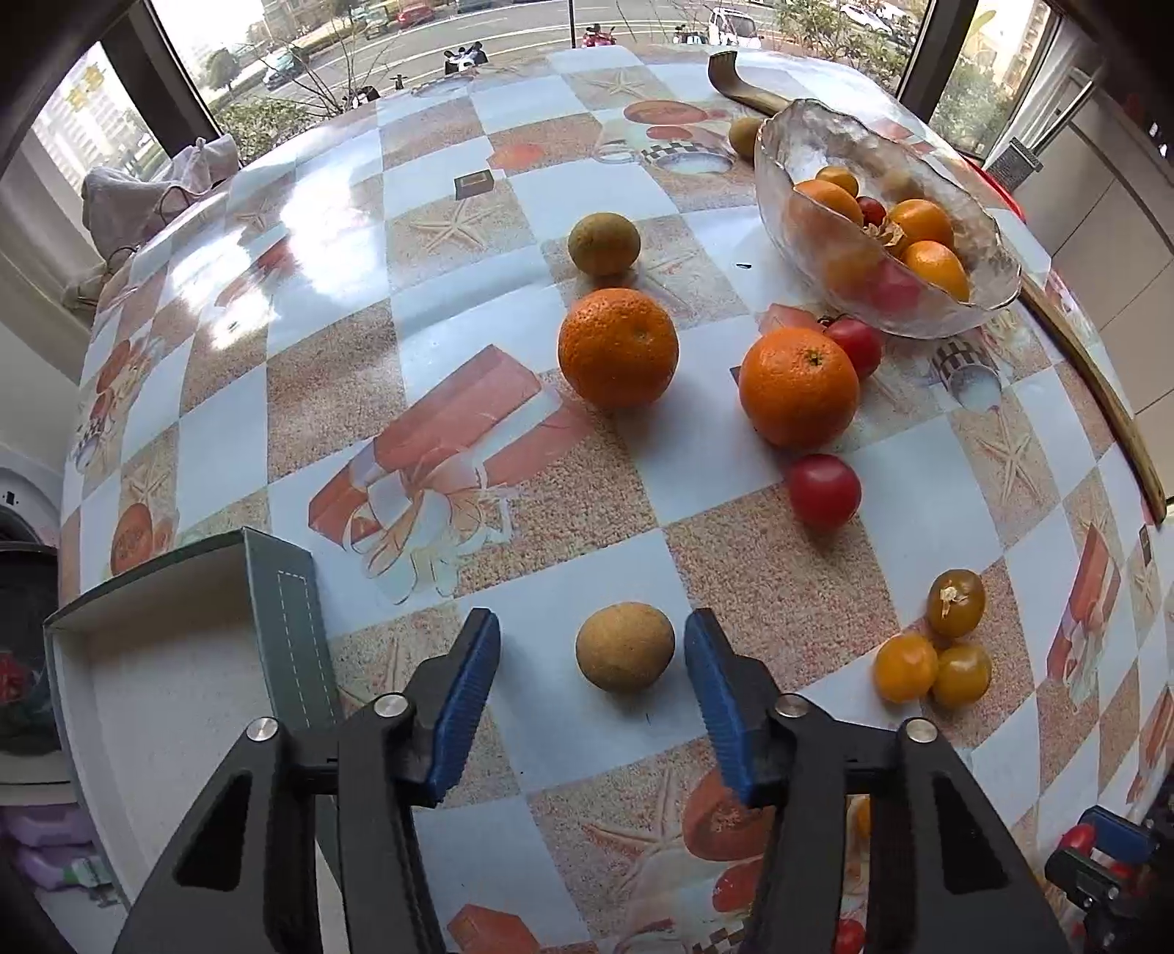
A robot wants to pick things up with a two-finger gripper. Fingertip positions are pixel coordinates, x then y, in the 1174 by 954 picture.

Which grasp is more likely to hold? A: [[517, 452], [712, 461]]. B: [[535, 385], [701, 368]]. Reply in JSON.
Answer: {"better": "B", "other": "misses"}

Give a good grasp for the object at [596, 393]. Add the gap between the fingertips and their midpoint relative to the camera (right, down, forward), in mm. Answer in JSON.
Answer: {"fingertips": [[528, 368], [709, 376]], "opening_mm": 58, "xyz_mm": [9, -42, 140]}

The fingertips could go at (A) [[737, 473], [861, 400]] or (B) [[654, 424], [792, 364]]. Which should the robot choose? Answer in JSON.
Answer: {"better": "A", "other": "finger_hits_object"}

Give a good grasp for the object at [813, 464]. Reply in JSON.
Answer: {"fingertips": [[734, 467], [862, 409]]}

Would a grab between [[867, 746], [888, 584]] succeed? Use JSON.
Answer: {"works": true}

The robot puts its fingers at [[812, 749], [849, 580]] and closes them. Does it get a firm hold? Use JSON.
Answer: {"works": false, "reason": "misses"}

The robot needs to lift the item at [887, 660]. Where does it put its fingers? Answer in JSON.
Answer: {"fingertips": [[886, 580], [894, 750]]}

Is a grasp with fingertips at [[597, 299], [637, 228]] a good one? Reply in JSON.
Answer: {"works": true}

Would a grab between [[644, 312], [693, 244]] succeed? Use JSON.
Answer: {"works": false, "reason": "misses"}

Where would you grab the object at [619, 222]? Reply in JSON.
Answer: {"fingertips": [[542, 226], [687, 288]]}

